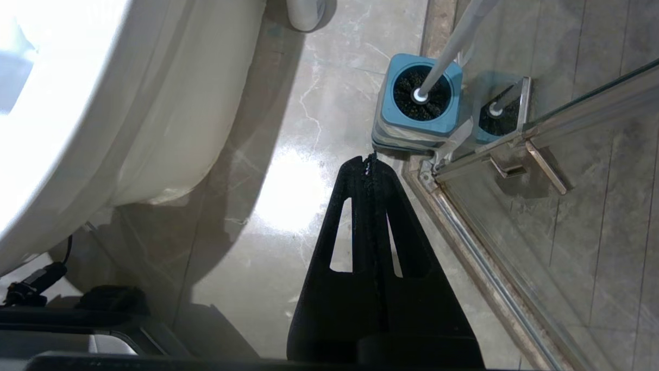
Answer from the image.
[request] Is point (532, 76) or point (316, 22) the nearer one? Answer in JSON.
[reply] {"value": "point (532, 76)"}
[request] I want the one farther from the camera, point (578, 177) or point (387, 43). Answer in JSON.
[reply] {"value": "point (387, 43)"}
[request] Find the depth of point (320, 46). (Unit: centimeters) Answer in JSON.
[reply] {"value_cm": 66.3}
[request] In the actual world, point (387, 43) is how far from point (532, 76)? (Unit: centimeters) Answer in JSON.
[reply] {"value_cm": 39.4}
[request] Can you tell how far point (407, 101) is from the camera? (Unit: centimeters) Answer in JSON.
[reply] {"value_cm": 49.5}
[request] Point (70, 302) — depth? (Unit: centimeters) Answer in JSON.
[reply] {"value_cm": 58.8}
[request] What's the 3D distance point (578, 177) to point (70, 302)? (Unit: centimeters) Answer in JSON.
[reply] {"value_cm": 73.0}
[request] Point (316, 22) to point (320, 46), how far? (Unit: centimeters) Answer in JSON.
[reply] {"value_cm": 4.2}
